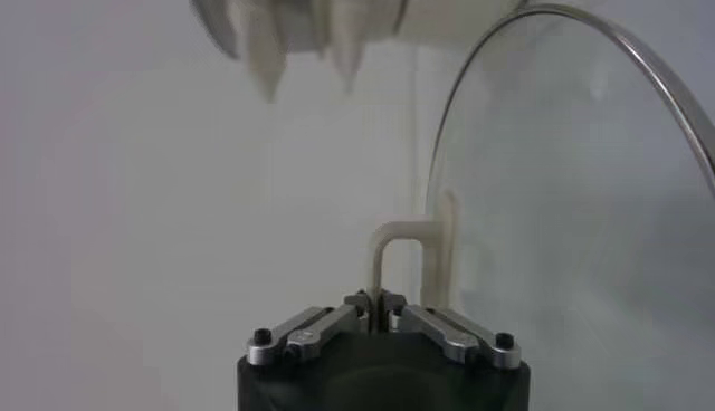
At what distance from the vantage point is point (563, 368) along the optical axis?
24.7 centimetres

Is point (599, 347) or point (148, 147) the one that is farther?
point (148, 147)

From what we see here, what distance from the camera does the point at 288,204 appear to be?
0.604 m

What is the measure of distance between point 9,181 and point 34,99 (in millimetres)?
136

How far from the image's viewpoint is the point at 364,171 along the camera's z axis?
0.602 metres

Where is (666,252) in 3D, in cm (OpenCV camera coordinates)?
(14.2, 2.1, 16.8)

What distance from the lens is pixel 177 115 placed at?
0.584m

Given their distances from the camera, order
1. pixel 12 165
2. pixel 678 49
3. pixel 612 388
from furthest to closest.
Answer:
pixel 12 165 > pixel 612 388 > pixel 678 49

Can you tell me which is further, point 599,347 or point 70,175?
point 70,175

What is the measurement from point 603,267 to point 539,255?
0.068 metres

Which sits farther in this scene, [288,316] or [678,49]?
[288,316]

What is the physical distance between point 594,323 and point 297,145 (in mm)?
479

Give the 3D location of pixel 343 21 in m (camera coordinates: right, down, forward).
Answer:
(-0.010, -0.113, 0.223)

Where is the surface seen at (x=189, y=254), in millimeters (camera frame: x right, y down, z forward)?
(-282, 78, 608)

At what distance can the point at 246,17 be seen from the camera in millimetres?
211

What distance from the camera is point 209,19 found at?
0.226 m

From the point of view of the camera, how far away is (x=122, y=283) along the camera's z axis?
0.609m

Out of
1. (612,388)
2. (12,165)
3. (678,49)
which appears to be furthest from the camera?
(12,165)

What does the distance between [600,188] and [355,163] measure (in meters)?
0.421

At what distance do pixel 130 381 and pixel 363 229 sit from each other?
48.0 cm

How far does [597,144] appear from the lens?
0.235m

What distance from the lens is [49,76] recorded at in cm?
56.1

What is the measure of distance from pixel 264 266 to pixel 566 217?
487mm
